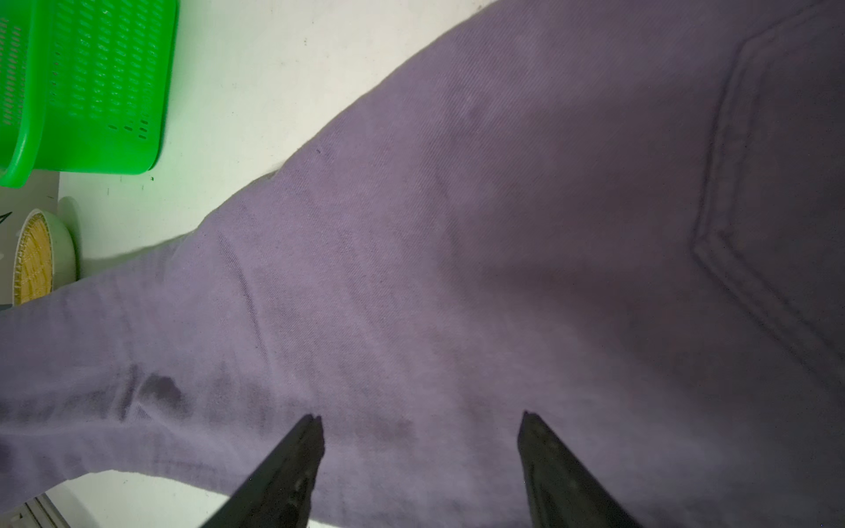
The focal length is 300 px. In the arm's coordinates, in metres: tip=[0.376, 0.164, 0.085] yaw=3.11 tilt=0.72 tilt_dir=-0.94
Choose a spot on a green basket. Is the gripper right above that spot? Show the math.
Green basket: at (91, 69)
Spot straight below the gripper: (481, 378)
Offset right in the image: about -0.325 m
Offset up in the image: about 0.221 m
Image right, in the arm's axes = (cos(yaw), sin(yaw)) = (cos(3.11), sin(3.11)) = (-1.000, 0.032)
Image up, in the arm's axes = (-sin(yaw), cos(yaw)) = (-0.032, -1.000)
Move = offset right * image right + offset up * image up = -0.325 * (-1.000, 0.032) + 0.221 * (-0.032, -1.000) = (0.318, -0.231) m
Target = tip + move = (0.376, 0.164) + (0.318, -0.231) = (0.694, -0.067) m
Length of the move = sqrt(0.318^2 + (-0.231)^2) = 0.393 m
Lined up (within 0.02 m)? 0.393 >= 0.02, so no
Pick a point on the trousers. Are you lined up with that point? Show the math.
Trousers: at (456, 229)
Spot straight below the gripper: (481, 378)
Offset right in the image: about -0.012 m
Offset up in the image: about 0.073 m
Image right, in the arm's axes = (cos(yaw), sin(yaw)) = (cos(3.11), sin(3.11)) = (-1.000, 0.032)
Image up, in the arm's axes = (-sin(yaw), cos(yaw)) = (-0.032, -1.000)
Move = offset right * image right + offset up * image up = -0.012 * (-1.000, 0.032) + 0.073 * (-0.032, -1.000) = (0.010, -0.073) m
Target = tip + move = (0.376, 0.164) + (0.010, -0.073) = (0.386, 0.091) m
Length of the move = sqrt(0.010^2 + (-0.073)^2) = 0.074 m
Lined up (within 0.02 m)? 0.074 >= 0.02, so no
